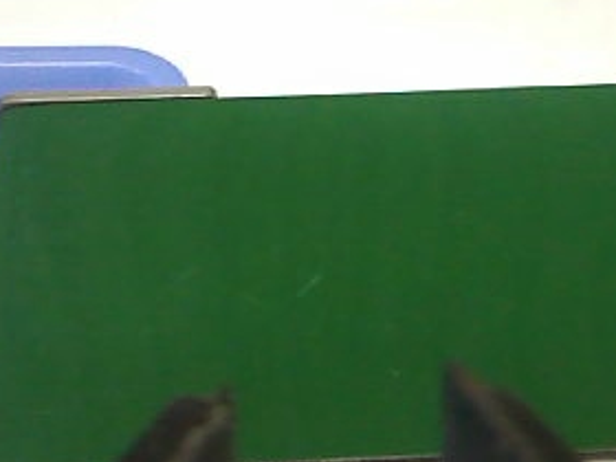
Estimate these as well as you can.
Depth-wise, how much farther is the spot at (311,18) than the spot at (432,339)?
1. 120 millimetres
2. 211 millimetres
2. 211 millimetres
Depth-wise, how much farther is the spot at (95,80) than the spot at (502,229)?
1. 120 millimetres
2. 69 millimetres
1. 120 millimetres
Depth-wise, how much farther is the spot at (150,218) than the spot at (555,421)?
1. 177 millimetres
2. 314 millimetres
3. 56 millimetres
4. 100 millimetres
3. 56 millimetres
What's the range from the camera to the spot at (309,260)?
1. 331 millimetres
2. 194 millimetres
3. 958 millimetres
4. 563 millimetres
1. 331 millimetres
If I drew a straight line from the spot at (555,421) to the spot at (309,260), how long would it be?
1. 179 millimetres
2. 89 millimetres
2. 89 millimetres
